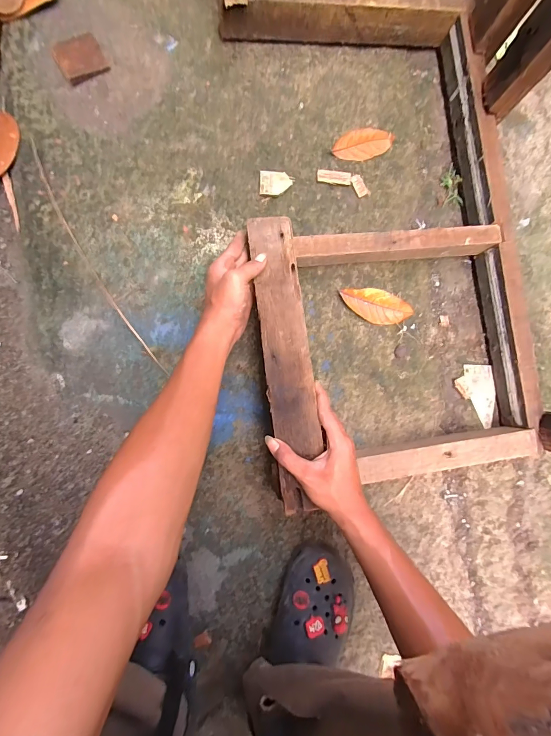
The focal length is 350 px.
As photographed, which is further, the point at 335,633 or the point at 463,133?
the point at 463,133

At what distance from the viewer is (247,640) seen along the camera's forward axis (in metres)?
0.488

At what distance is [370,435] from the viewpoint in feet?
1.797

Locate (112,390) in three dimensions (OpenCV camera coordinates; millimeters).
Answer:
(-234, 32, 502)

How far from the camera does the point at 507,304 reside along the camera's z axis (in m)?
0.535

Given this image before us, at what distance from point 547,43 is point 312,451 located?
593 mm

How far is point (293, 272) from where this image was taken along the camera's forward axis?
455 mm

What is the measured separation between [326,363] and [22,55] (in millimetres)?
645

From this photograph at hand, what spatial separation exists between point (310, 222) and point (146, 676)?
0.615 m

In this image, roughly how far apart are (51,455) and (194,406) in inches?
11.51

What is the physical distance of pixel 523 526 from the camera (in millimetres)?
566

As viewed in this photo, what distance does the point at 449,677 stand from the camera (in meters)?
0.117

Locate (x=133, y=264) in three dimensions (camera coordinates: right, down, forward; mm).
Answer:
(-211, -153, 517)

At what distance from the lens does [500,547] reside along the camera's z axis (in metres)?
0.553

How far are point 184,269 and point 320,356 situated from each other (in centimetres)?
24.6

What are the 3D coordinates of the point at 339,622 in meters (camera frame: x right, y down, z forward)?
(0.086, 0.339, 0.464)

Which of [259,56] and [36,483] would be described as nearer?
[36,483]

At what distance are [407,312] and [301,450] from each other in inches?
11.19

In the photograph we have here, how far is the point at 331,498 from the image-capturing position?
0.393 metres

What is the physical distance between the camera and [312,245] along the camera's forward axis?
19.55 inches

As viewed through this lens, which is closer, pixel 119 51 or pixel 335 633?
pixel 335 633

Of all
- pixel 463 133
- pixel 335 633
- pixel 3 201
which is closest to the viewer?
pixel 335 633

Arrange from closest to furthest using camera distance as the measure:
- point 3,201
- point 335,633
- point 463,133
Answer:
point 335,633
point 3,201
point 463,133
